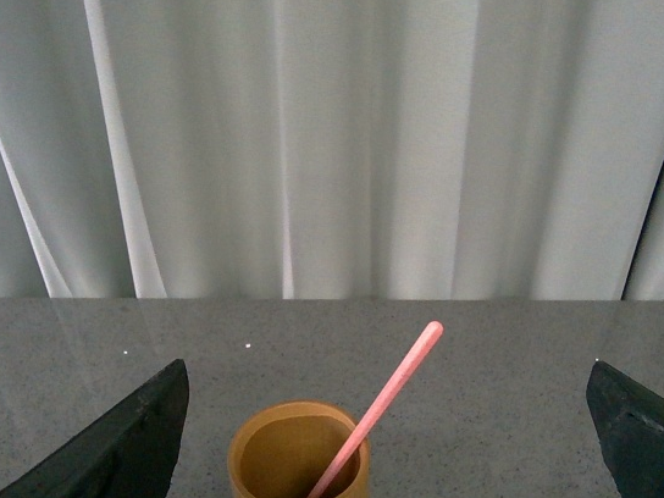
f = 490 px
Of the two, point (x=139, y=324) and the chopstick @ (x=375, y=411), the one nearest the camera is the chopstick @ (x=375, y=411).
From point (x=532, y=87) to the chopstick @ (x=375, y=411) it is 42.1 cm.
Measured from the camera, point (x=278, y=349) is 57.3 cm away.
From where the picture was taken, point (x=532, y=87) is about 53.2 cm away.
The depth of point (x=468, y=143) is 54.0 cm.
